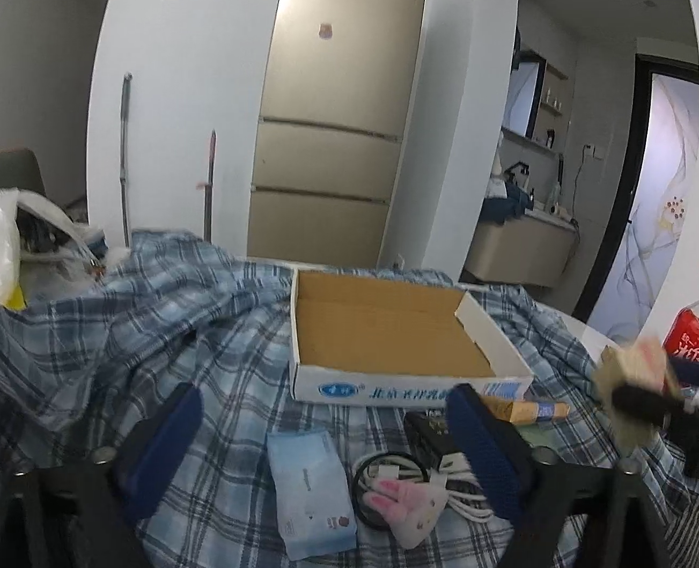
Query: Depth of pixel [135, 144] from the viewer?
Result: Approximately 50.2 in.
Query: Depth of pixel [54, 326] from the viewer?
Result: Approximately 7.5 in.
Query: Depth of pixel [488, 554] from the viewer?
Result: Approximately 6.0 in.
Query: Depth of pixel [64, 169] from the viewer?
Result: Approximately 86.0 in.
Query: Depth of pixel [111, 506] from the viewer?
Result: Approximately 1.6 in.
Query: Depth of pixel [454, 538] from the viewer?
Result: Approximately 6.5 in.
